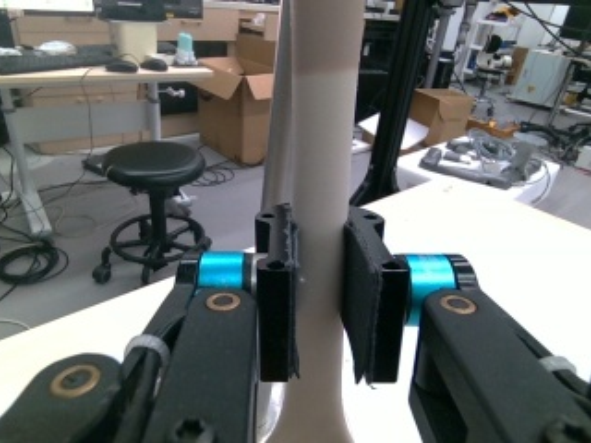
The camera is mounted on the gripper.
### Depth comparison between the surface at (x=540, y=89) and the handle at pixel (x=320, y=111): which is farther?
the surface at (x=540, y=89)

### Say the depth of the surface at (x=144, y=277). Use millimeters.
approx. 1367 mm

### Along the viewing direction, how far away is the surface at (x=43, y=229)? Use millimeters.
approx. 1466 mm

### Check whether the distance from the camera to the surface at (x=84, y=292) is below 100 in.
yes

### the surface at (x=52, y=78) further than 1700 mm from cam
no

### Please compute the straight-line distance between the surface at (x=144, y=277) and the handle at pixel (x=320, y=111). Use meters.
approx. 1.400 m

